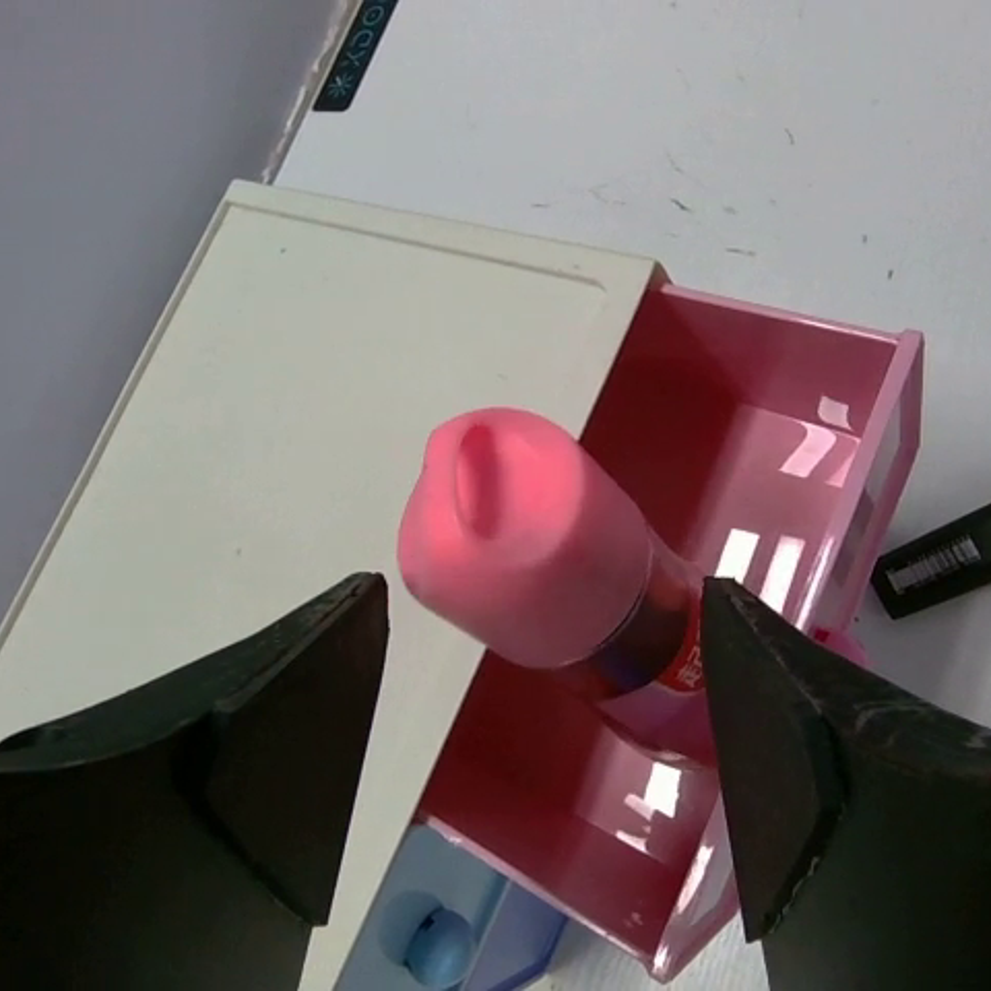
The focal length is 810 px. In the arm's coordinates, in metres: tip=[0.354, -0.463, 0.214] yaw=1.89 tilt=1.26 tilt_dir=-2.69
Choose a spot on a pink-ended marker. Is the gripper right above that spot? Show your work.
Pink-ended marker: at (527, 548)
Spot straight below the gripper: (539, 594)
Gap right in the picture ~ 0.005 m
Gap up in the picture ~ 0.005 m
Picture right, in the arm's axes = (cos(yaw), sin(yaw)) = (cos(1.89), sin(1.89)) = (-0.314, 0.949)
Picture up, in the arm's axes = (-sin(yaw), cos(yaw)) = (-0.949, -0.314)
Move = gap right * picture right + gap up * picture up = 0.005 * (-0.314, 0.949) + 0.005 * (-0.949, -0.314) = (-0.006, 0.003) m
New position = tip + move = (0.354, -0.463) + (-0.006, 0.003) = (0.348, -0.460) m
Length of the move = sqrt((-0.006)**2 + 0.003**2) = 0.007 m
Lined up (within 0.02 m)? 0.007 < 0.02, so yes
